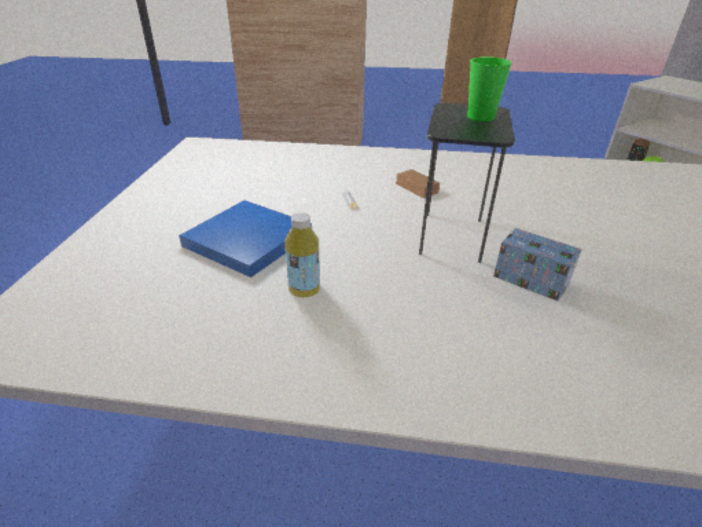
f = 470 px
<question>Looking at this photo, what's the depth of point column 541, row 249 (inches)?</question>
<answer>31.4</answer>
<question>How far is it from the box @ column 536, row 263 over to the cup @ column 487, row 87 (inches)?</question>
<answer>12.1</answer>
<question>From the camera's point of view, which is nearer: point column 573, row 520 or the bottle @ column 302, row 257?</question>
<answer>bottle @ column 302, row 257</answer>
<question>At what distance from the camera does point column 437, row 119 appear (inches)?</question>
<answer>33.3</answer>
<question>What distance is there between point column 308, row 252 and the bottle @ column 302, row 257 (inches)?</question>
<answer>0.5</answer>
